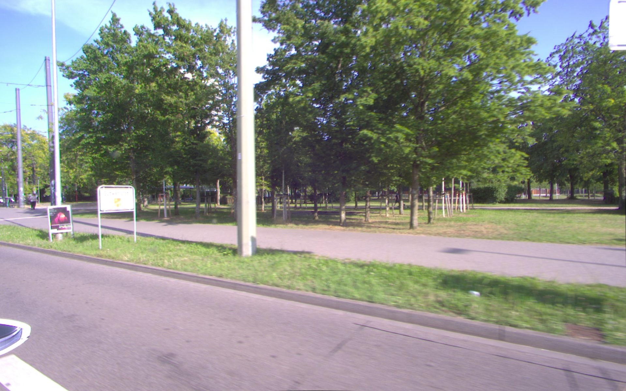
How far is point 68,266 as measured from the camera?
7537 mm

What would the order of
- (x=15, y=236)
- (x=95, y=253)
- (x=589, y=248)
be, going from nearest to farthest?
(x=589, y=248) < (x=95, y=253) < (x=15, y=236)

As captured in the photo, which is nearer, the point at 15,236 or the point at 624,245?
the point at 624,245

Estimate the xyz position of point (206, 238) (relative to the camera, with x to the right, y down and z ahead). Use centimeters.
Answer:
(-347, 115, 1039)

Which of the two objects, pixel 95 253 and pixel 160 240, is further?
pixel 160 240

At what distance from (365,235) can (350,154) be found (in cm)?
321

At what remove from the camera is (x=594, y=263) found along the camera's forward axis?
242 inches

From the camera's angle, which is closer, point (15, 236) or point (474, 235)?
point (474, 235)

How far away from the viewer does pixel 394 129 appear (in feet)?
35.3

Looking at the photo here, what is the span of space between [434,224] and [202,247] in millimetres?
9713

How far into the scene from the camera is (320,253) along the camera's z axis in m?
7.54

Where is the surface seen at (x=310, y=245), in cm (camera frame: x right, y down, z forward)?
(-8, 114, 854)

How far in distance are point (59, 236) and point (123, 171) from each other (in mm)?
11132

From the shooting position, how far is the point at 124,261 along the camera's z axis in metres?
7.48

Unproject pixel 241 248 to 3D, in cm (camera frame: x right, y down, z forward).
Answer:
(-169, 106, 746)

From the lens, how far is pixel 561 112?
890 cm

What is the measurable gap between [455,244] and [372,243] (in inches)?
83.1

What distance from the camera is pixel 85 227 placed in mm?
14308

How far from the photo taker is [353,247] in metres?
8.29

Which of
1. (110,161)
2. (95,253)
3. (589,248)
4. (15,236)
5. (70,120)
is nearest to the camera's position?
(589,248)

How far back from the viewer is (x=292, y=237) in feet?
33.3

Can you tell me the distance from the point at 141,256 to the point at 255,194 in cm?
315

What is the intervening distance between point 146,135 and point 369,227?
53.3 ft
